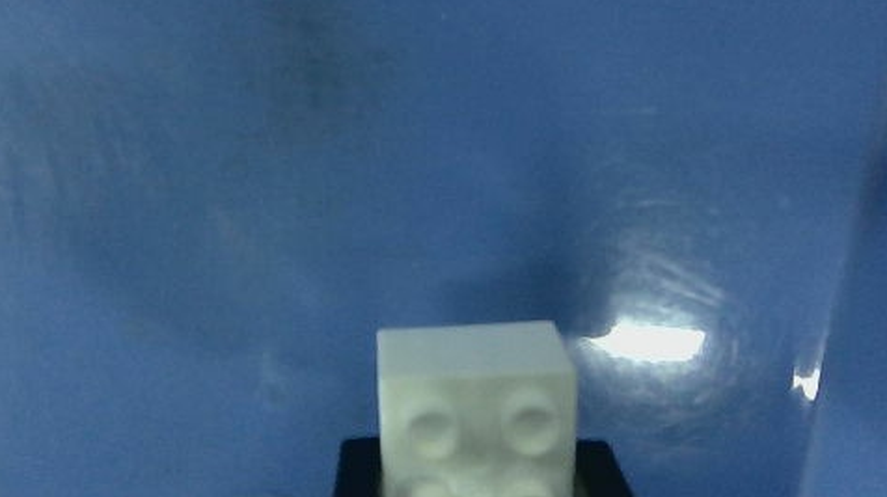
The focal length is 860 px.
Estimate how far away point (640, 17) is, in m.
0.15
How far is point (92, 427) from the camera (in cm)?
17.0
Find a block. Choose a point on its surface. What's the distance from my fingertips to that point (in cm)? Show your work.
Where the fingertips would meet: pixel (483, 483), depth ~ 16.0 cm
Block: pixel (476, 399), depth ~ 14.4 cm
Forward = object depth - fingertip depth = 14.4 - 16.0 = -1.6 cm
Right of the fingertips ~ -0.2 cm
Down from the fingertips ~ -2.0 cm
Total distance = sqrt(forward**2 + right**2 + down**2) = sqrt((-1.6)**2 + (-0.2)**2 + (-2.0)**2) = 2.6 cm
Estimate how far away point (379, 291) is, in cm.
16.4
